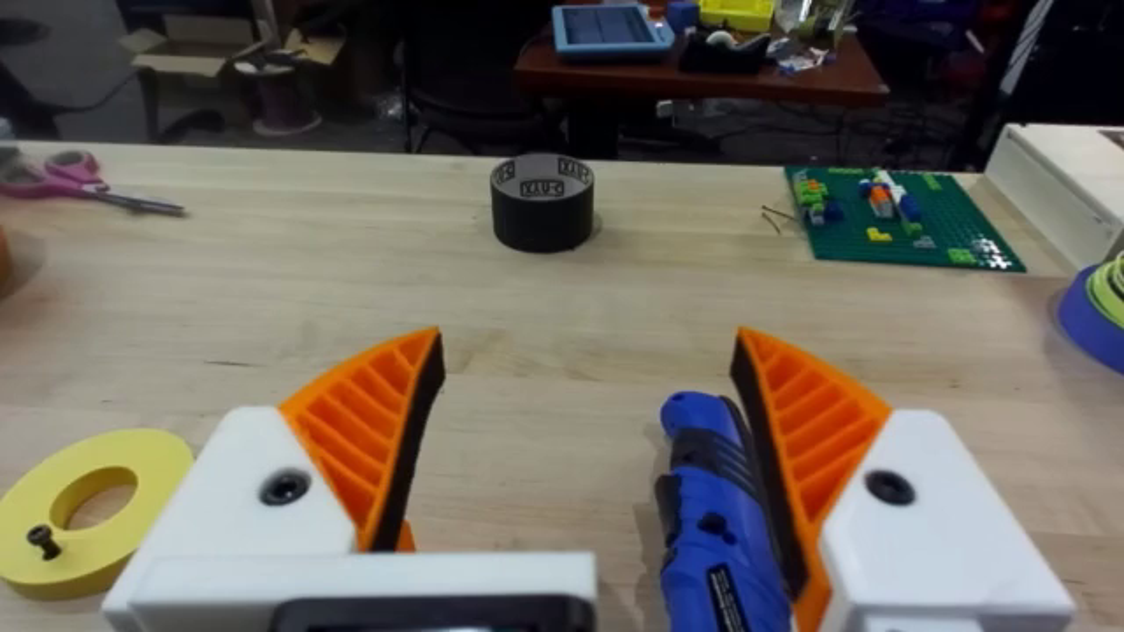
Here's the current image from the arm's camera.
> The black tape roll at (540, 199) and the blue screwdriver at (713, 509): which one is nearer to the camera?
The blue screwdriver.
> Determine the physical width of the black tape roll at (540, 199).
7.8 centimeters.
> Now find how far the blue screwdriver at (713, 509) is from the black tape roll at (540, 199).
28.8 centimeters.
